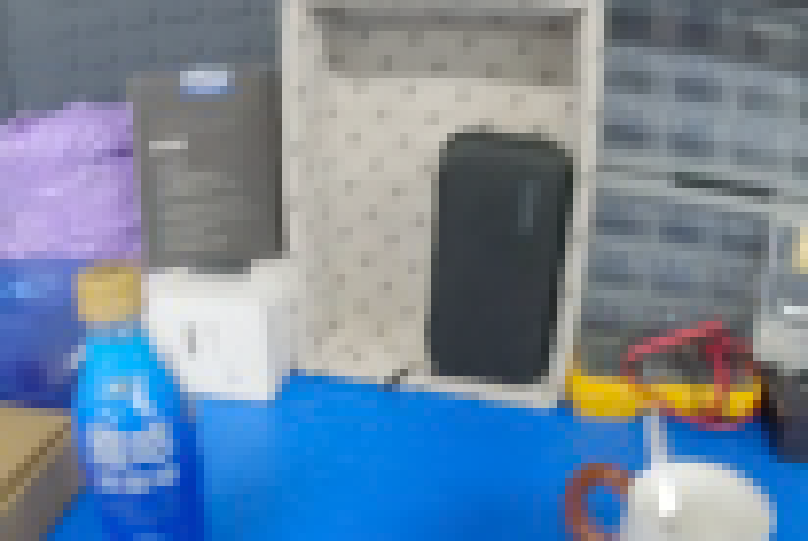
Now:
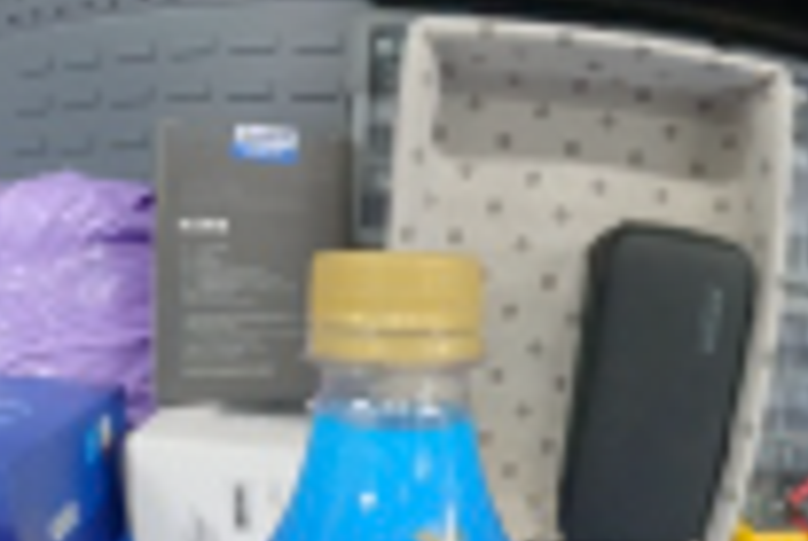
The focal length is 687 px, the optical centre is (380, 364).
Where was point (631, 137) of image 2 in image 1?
[488, 54]
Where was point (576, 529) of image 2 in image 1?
[445, 360]
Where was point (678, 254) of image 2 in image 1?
[497, 157]
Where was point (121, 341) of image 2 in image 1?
[124, 226]
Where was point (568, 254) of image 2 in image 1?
[441, 149]
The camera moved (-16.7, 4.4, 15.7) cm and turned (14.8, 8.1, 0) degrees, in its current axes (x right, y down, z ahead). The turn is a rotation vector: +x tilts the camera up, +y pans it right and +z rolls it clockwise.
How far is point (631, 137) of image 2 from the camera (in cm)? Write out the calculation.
Match in image 1: (488, 54)
Lens distortion: too large to triangulate
Depth ≈ 44.8 cm
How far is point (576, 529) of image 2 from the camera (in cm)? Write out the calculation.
Match in image 1: (445, 360)
Lens distortion: too large to triangulate
Depth ≈ 44.0 cm
